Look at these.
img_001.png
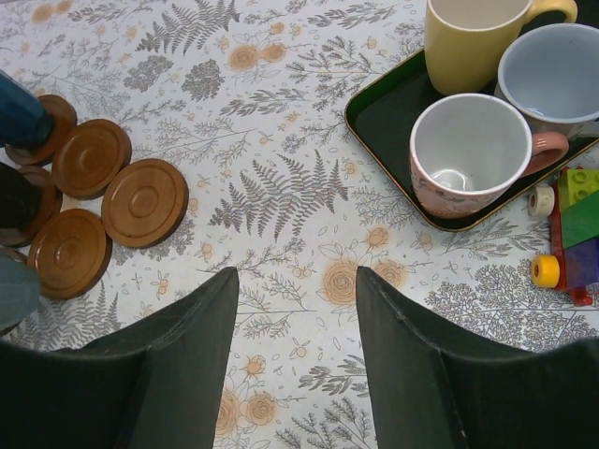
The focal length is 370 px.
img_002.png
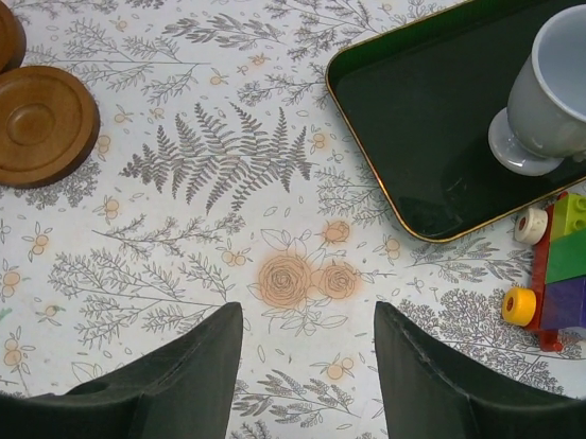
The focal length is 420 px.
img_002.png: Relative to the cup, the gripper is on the left.
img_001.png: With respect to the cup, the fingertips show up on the left side of the frame.
